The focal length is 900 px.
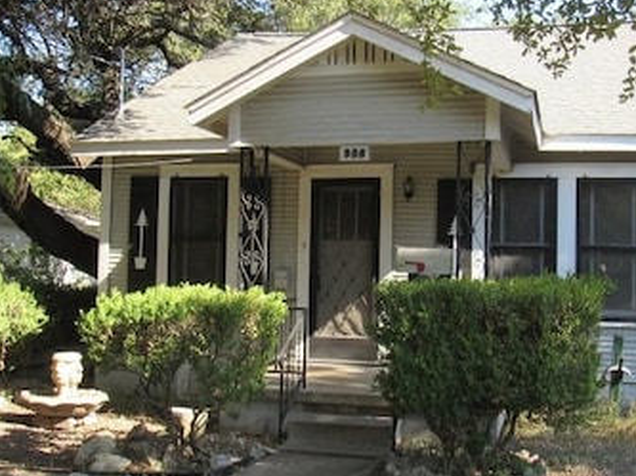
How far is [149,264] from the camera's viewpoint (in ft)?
37.5

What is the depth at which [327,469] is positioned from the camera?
24.6ft

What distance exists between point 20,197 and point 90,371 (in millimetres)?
2640

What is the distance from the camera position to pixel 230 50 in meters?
14.1

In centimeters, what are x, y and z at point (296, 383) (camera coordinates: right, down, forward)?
(-21, 145, 908)

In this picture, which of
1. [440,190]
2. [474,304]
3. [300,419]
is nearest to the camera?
[474,304]

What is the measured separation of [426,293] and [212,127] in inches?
163

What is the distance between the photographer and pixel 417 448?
7.77m

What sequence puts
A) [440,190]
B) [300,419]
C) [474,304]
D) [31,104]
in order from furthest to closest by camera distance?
[31,104] > [440,190] > [300,419] > [474,304]

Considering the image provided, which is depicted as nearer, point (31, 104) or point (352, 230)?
point (352, 230)

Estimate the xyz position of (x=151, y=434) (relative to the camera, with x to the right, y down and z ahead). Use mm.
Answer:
(-1446, 1714, 7975)

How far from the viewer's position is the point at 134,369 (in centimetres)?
734

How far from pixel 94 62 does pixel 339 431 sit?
10.0 meters

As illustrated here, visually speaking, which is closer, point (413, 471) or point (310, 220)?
point (413, 471)

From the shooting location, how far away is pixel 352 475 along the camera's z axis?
7.14 metres

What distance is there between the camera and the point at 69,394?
9.19 m

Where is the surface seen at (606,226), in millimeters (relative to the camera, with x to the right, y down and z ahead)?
(3239, -129, 10047)

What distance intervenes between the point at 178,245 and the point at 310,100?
3.04 m

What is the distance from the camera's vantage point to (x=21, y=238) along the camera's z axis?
84.6 ft

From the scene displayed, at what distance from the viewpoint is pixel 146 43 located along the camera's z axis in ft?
54.8

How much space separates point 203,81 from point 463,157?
444 cm

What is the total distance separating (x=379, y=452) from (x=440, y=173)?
3734 millimetres
